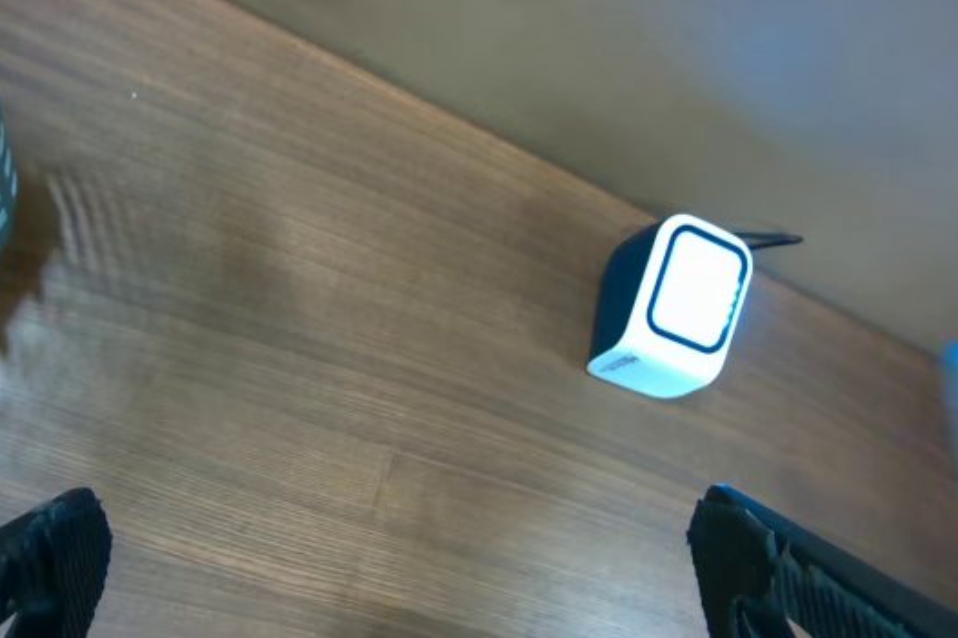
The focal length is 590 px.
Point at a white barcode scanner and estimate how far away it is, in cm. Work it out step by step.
Location: (678, 273)
Endpoints: (639, 392), (697, 218)
Size in pixels = √((697 - 639)² + (392 - 218)²) = 183 px
True size ≈ 14.1 cm
Depth = focal length · true size / size in pixels = 590 · 14.1 / 183 = 45.5 cm
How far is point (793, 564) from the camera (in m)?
0.072
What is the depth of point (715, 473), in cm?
48.5
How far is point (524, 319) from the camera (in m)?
0.465
